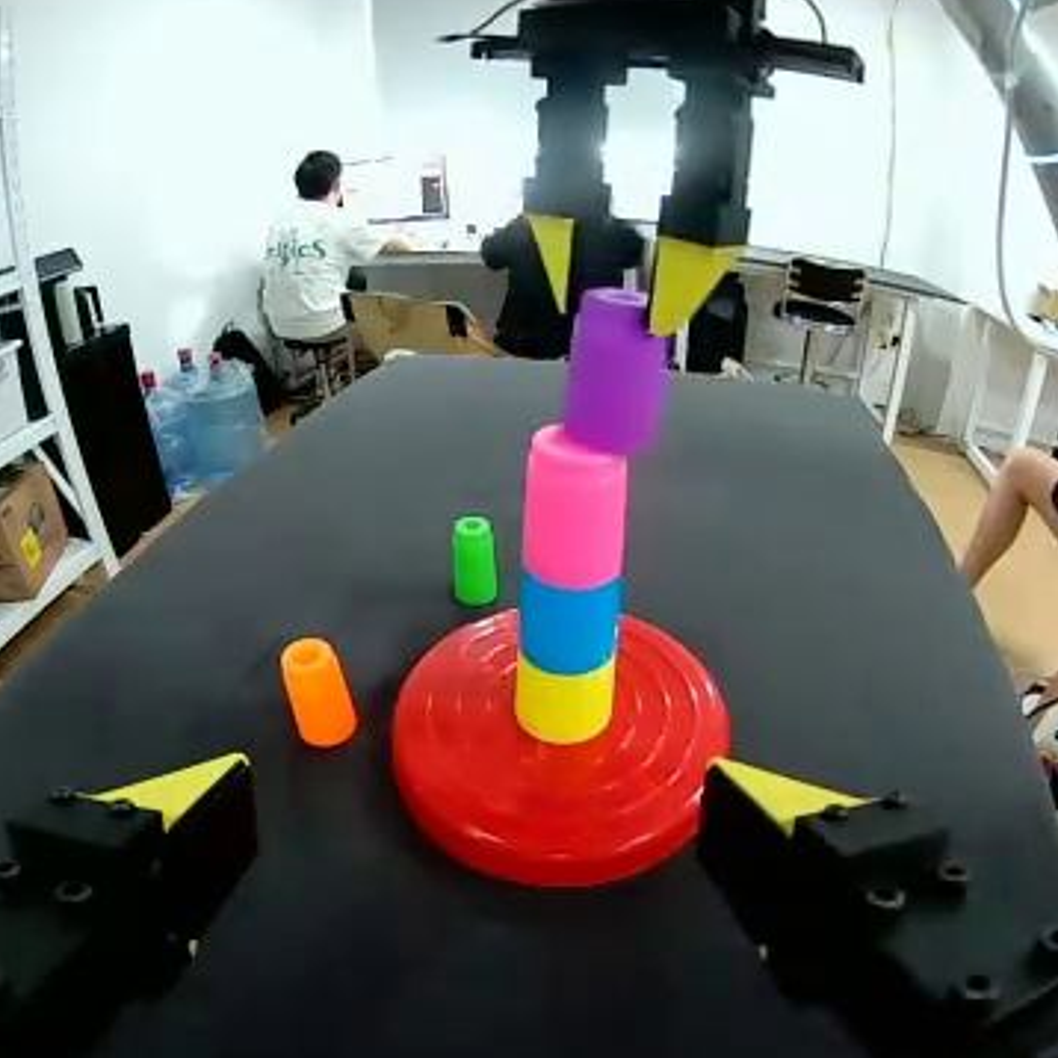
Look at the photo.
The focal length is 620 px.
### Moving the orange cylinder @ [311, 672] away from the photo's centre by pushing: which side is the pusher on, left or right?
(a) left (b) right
(b)

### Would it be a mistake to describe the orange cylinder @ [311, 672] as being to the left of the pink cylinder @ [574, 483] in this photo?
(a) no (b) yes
(a)

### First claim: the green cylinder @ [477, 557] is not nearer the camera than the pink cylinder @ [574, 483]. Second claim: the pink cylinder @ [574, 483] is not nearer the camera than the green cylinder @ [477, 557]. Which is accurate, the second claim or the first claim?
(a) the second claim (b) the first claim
(b)

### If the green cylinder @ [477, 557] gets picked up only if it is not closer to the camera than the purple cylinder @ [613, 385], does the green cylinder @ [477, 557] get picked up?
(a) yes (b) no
(a)

